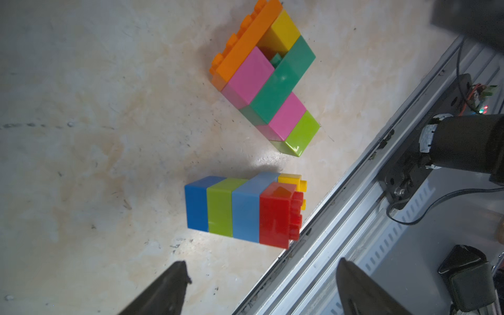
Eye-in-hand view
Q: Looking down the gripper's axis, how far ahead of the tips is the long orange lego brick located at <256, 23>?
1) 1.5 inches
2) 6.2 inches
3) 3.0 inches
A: 3
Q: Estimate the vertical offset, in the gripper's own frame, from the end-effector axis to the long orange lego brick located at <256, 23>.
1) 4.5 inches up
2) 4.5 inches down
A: 1
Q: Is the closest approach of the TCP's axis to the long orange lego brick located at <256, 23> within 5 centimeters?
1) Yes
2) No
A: 2
